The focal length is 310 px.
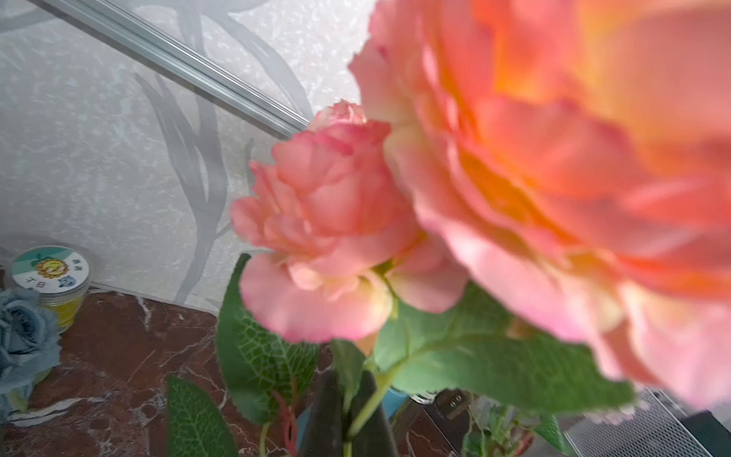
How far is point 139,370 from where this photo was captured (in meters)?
0.461

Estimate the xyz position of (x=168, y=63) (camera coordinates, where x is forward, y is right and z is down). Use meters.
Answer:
(0.356, -0.238, -0.187)

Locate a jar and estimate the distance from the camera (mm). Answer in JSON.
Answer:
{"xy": [51, 279], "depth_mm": 385}

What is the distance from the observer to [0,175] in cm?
39.2

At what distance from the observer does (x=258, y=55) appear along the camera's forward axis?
405 mm

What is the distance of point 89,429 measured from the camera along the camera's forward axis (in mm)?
384

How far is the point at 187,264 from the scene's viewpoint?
55.9 cm

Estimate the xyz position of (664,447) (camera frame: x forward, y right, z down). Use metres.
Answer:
(0.591, 0.514, 0.351)

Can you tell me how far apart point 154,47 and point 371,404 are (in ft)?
1.439

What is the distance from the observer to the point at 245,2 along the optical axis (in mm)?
367

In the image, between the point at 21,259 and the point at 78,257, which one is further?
the point at 78,257

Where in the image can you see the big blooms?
(329, 228)

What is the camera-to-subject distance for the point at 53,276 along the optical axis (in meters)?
0.389

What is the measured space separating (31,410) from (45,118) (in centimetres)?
33.4

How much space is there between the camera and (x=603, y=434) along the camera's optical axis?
2.125 ft

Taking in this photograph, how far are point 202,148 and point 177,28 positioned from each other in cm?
15.0

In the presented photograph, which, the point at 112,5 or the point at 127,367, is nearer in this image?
the point at 112,5

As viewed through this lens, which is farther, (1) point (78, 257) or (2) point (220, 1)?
(1) point (78, 257)

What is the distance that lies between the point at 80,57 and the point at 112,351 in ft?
1.245
